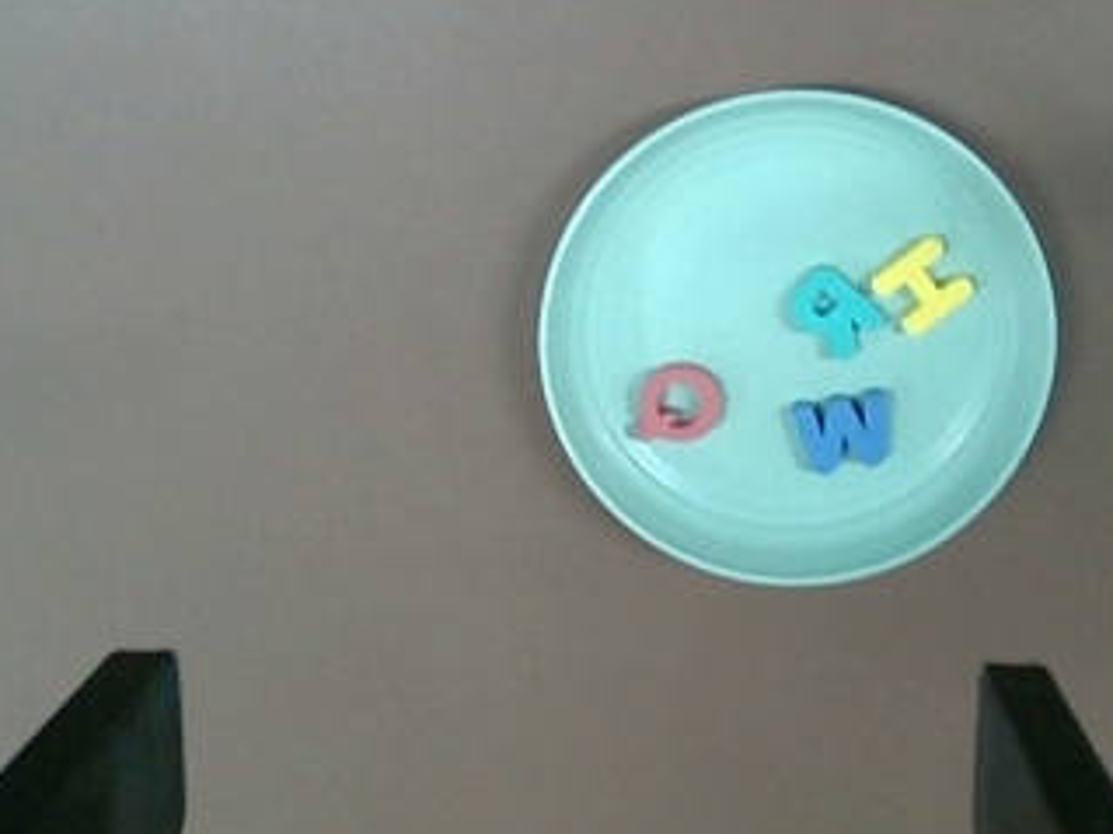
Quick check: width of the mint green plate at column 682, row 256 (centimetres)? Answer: 19.9
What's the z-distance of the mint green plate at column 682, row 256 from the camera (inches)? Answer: 21.2
